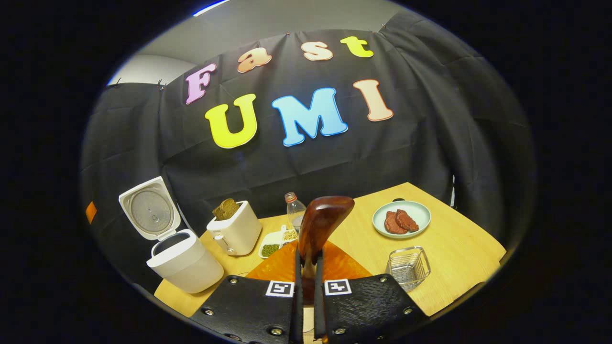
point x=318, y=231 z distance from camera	8.6 cm
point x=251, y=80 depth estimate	72.4 cm
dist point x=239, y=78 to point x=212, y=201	91.6 cm
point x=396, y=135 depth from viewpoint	74.6 cm
